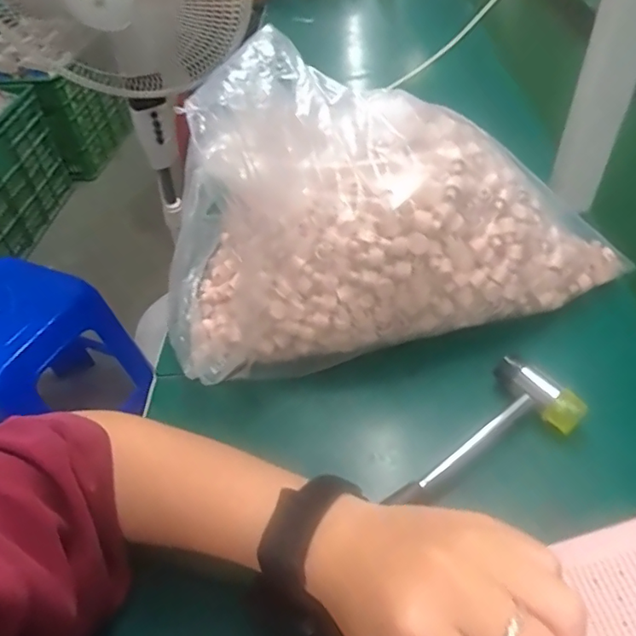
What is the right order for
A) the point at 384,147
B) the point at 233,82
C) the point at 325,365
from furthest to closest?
the point at 325,365, the point at 384,147, the point at 233,82

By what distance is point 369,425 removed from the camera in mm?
481

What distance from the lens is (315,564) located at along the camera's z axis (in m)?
0.244

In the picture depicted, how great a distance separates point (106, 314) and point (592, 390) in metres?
0.898

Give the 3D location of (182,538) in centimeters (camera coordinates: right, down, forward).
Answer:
(-7.8, 12.8, 30.8)

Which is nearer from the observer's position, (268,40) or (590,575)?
(590,575)

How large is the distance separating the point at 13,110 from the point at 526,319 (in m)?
1.810

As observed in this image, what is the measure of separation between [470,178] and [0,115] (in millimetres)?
1731

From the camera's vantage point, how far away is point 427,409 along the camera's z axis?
1.571ft

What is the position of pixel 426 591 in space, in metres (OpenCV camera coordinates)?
(0.039, 0.098, 0.192)

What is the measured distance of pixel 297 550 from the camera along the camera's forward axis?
0.254 metres

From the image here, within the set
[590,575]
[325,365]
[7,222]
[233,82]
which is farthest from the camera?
[7,222]

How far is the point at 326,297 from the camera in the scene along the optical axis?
421 millimetres

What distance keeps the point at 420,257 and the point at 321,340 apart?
10.7 centimetres

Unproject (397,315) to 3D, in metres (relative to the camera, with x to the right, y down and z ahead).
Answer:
(0.064, -0.002, 0.426)

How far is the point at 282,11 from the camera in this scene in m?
1.240

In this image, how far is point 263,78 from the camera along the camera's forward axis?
0.351 meters

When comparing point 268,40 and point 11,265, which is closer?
point 268,40

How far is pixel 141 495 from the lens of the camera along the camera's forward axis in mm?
304

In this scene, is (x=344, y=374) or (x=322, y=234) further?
(x=344, y=374)

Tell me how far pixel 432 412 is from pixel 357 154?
235 millimetres

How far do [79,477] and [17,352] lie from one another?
0.793m

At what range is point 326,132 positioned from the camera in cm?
38.2
